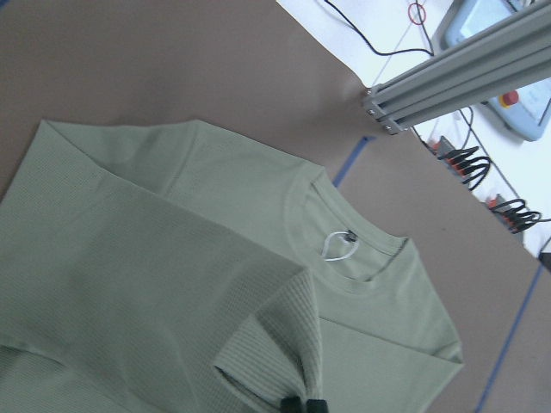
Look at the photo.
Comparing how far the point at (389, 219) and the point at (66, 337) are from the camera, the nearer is the point at (66, 337).
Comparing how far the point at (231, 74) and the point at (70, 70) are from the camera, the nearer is the point at (70, 70).
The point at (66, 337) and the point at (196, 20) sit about 354 mm from each other.
